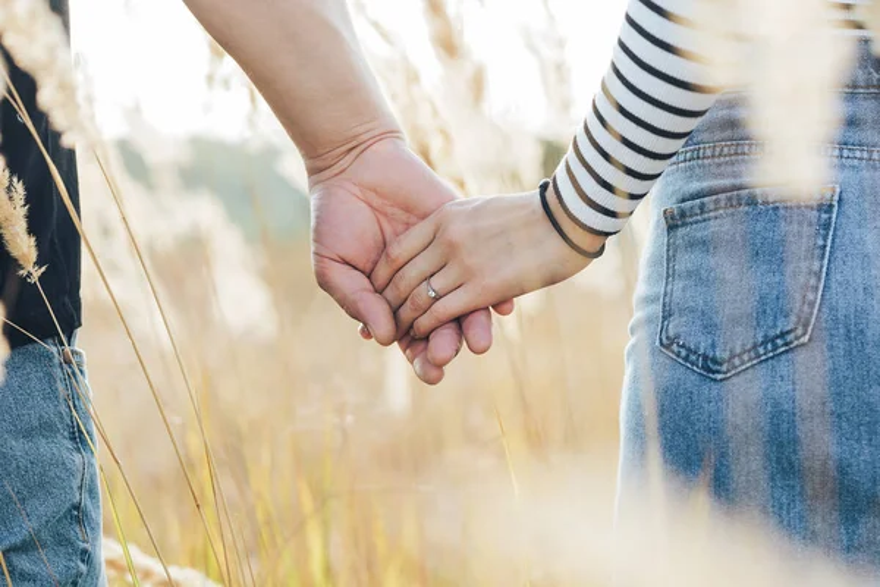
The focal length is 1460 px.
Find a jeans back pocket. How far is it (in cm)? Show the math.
Position in the image: (744, 276)
Edges: (681, 361), (827, 187)
Size in the image = √((827 − 681)² + (361 − 187)²) = 227 px
Real size ≈ 13.6 cm
Distance = focal length × real size ÷ size in the image = 1460 × 13.6 ÷ 227 = 87.5 cm
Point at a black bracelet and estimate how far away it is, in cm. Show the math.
Position in the image: (559, 228)
Edges: (539, 188), (588, 257)
Size in the image = √((588 − 539)² + (257 − 188)²) = 85 px
Real size ≈ 6.4 cm
Distance = focal length × real size ÷ size in the image = 1460 × 6.4 ÷ 85 = 109.9 cm
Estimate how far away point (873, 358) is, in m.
0.834
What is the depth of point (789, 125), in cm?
78.8
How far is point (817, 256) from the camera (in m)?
0.851
